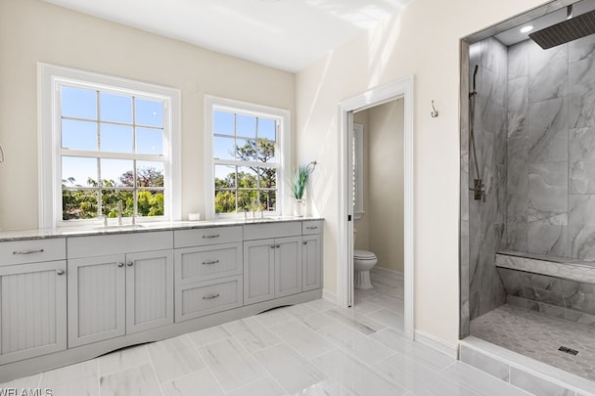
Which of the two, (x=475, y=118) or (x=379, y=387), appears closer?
(x=379, y=387)

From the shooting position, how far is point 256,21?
9.11 ft

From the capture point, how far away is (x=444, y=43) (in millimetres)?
2282

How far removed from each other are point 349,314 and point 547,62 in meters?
3.16

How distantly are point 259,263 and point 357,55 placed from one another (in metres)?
2.31

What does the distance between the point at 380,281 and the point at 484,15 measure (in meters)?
3.19

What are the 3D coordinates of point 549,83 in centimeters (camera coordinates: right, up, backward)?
(247, 112, -297)

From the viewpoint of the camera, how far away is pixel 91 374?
2.06m

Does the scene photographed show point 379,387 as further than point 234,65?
No

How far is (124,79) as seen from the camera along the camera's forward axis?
9.27ft

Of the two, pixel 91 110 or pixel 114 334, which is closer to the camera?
pixel 114 334

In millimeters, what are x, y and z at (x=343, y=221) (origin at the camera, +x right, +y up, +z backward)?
(485, -250, -3245)

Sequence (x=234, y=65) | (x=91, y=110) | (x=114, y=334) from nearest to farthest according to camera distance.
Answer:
(x=114, y=334) → (x=91, y=110) → (x=234, y=65)

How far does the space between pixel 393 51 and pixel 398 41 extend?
82mm

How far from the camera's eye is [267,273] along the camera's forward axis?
3.12 metres

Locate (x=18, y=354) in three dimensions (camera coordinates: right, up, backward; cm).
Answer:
(-185, -103, -202)

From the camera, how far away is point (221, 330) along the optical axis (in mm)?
2703

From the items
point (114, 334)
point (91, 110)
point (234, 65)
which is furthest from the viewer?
point (234, 65)

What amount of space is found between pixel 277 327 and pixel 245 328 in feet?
0.95

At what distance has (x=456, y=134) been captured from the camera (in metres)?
2.20

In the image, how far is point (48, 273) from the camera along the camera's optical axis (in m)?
2.11

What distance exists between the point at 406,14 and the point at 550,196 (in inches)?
88.0

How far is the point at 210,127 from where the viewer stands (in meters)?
3.32
